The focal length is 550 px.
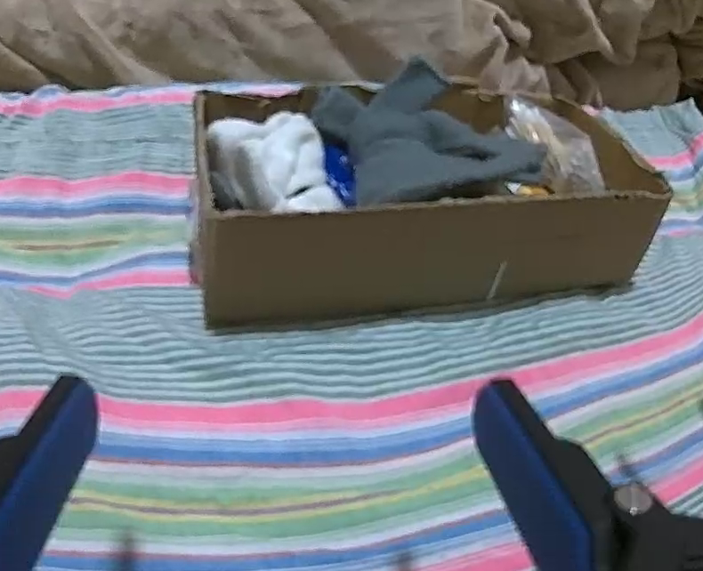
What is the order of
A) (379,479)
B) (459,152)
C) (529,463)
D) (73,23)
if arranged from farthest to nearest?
(73,23), (459,152), (379,479), (529,463)

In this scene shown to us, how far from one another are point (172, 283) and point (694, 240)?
0.382 m

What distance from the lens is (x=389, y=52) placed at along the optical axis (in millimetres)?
417

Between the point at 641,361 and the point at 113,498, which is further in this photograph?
the point at 641,361

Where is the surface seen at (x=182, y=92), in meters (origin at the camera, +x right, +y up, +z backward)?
(-0.120, 0.139, -0.364)

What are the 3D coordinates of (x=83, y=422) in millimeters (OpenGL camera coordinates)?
(-55, -30, -102)

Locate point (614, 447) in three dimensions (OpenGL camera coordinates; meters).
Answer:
(0.125, -0.077, -0.229)

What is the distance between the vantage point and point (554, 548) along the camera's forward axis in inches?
3.05

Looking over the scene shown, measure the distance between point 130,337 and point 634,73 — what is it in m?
0.586

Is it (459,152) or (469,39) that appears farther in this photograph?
(469,39)

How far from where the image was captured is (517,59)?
468 mm

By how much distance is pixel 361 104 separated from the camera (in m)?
0.314

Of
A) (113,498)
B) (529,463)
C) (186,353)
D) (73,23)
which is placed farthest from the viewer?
(73,23)

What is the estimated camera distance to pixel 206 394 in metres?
0.215

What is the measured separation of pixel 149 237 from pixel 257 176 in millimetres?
94

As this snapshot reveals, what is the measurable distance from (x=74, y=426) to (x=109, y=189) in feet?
0.809

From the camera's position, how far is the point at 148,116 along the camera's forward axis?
0.348 meters

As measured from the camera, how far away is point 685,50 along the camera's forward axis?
1.920ft

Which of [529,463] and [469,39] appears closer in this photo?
[529,463]

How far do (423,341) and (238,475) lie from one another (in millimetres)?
109

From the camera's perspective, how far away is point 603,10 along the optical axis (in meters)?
0.468

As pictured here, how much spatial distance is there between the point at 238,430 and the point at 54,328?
102mm

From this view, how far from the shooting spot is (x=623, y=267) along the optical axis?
30.0 cm
